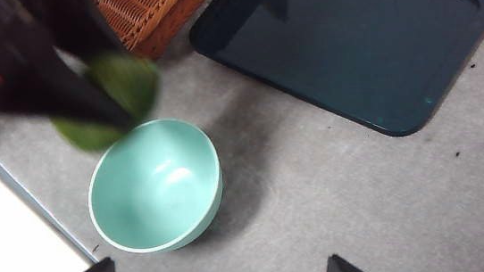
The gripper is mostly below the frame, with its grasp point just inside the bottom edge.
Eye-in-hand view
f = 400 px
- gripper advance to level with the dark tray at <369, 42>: 29 centimeters
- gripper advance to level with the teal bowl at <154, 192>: 25 centimeters
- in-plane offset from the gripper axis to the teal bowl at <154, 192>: 6 centimeters to the left, 9 centimeters down
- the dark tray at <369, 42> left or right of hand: Right
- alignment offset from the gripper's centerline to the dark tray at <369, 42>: 14 centimeters to the right, 5 centimeters up
